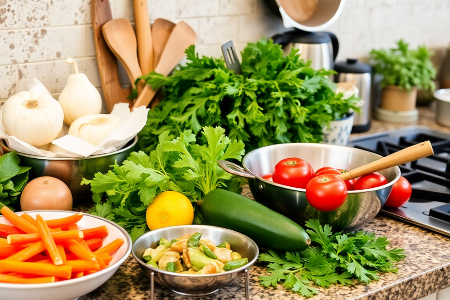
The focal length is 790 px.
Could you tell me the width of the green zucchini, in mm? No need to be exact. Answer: 49 millimeters
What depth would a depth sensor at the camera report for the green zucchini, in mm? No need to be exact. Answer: 1130 millimeters
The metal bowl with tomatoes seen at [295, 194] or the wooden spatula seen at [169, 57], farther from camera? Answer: the wooden spatula
